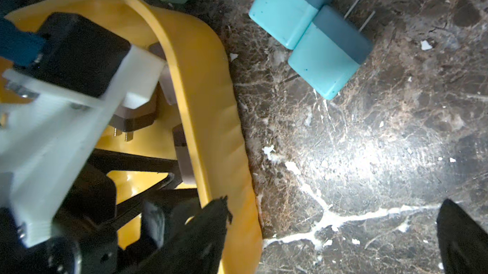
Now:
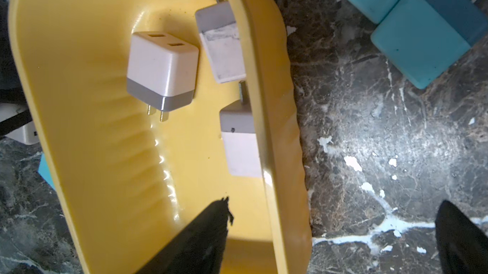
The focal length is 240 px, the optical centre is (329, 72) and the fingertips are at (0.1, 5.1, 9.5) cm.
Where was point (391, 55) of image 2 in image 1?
[303, 74]
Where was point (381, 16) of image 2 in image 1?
[293, 44]
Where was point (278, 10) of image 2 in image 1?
[220, 41]
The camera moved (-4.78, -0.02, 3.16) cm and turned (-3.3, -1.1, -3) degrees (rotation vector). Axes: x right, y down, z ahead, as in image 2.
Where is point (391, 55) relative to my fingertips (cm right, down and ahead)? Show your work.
In image 1: (303, 74)
Lens distortion: small
With the camera's turn undone = (303, 74) rotated by (3.3, 1.1, 3) degrees = (308, 59)
Parallax in x = 308 − 391 = -83 px
Pixels from centre = 308 − 329 = -21 px
Depth = (focal length × move right − pixels from centre × move ahead) / parallax = (240 × (-4.78) − (-21) × 3.16) / (-83) = (-1147.2 − (-66.36)) / (-83) = -1080.84 / (-83) = 13.0 cm
Right of the camera = (x − centre x) × depth / focal length = (391 − 329) × 13.0 / 240 = 3.4 cm
Down from the camera = (y − centre y) × depth / focal length = (55 − 72) × 13.0 / 240 = -0.9 cm
Offset = (right, down, depth) − fingertips = (3.4, -0.9, 13.0) − (0.1, 5.1, 9.5) = (3.3, -6.0, 3.5) cm
Between the fingers? no
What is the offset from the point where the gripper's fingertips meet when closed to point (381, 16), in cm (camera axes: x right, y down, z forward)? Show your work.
In image 1: (293, 44)
Lens distortion: small
With the camera's turn undone = (293, 44) rotated by (3.3, 1.1, 3) degrees = (299, 28)
Parallax in x = 299 − 381 = -82 px
Pixels from centre = 299 − 329 = -30 px
Depth = (focal length × move right − pixels from centre × move ahead) / parallax = (240 × (-4.78) − (-30) × 3.16) / (-82) = (-1147.2 − (-94.8)) / (-82) = -1052.4 / (-82) = 12.8 cm
Right of the camera ≈ 2.8 cm
Down from the camera ≈ -2.8 cm
Offset = (right, down, depth) − fingertips = (2.8, -2.8, 12.8) − (0.1, 5.1, 9.5) = (2.7, -7.9, 3.3) cm
Between the fingers? no
